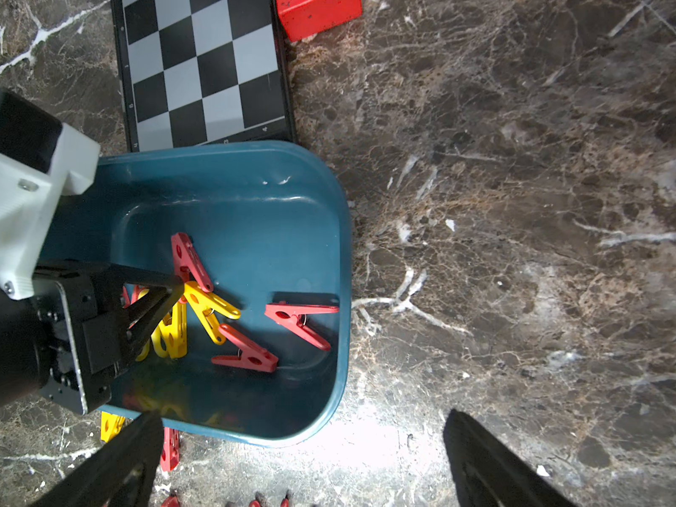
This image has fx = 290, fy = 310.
Suppose the yellow clothespin at <205, 303> gets nudged to the right in the picture; would it end up more centred? -> yes
With pixel x increasing to the right, is the image centre's x minus the yellow clothespin at <205, 303>'s x-coordinate negative or positive? -> positive
